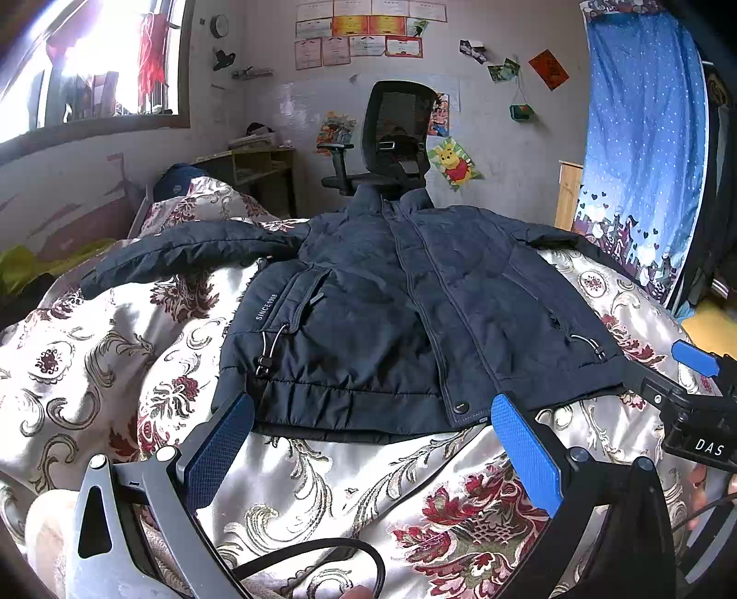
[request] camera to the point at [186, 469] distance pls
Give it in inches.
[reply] ~2.3 in
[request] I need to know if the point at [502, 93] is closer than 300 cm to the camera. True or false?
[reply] true
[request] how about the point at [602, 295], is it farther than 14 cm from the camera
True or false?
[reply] true
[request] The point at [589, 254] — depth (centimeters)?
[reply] ~44.5 cm
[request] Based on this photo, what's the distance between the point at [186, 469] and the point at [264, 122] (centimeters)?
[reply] ~220.7 cm
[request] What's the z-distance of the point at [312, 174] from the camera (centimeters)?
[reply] ~186.3 cm
